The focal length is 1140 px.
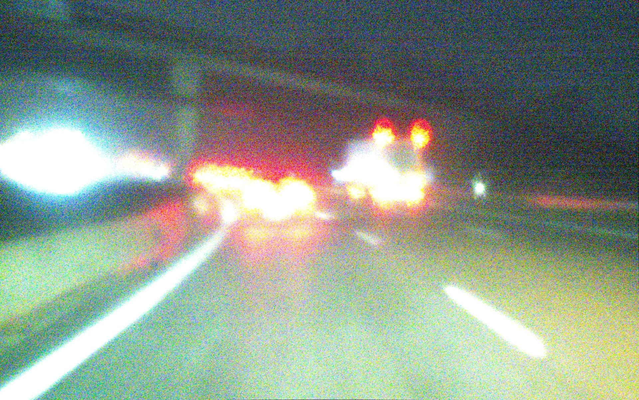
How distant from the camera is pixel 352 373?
9.05 meters

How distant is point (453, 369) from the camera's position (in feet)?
30.7

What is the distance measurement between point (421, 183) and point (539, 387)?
58.8 m

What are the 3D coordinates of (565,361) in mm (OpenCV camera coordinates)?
(2131, 1406, 9778)

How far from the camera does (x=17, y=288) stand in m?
12.9

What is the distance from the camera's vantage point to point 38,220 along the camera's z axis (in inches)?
648

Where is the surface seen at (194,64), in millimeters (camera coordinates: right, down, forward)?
(-5942, -6322, 55307)

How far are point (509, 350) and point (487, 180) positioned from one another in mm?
59259

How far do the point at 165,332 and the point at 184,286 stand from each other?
557 cm

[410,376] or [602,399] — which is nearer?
[602,399]

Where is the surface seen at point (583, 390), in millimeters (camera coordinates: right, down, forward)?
(1970, 1425, 8426)

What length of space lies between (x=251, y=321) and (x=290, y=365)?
118 inches

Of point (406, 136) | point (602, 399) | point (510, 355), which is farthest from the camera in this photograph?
point (406, 136)

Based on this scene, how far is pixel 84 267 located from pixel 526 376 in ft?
28.5

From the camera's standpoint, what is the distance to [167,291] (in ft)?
52.2

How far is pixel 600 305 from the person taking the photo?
1452 cm

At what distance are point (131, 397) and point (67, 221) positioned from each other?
9.56 m

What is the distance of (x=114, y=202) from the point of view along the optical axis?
77.4 ft

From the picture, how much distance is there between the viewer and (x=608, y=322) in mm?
12779

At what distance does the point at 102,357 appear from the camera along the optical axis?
33.6ft

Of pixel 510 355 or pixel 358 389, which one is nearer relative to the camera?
pixel 358 389

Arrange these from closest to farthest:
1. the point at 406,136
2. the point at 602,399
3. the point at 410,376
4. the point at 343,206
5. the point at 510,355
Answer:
the point at 602,399
the point at 410,376
the point at 510,355
the point at 343,206
the point at 406,136
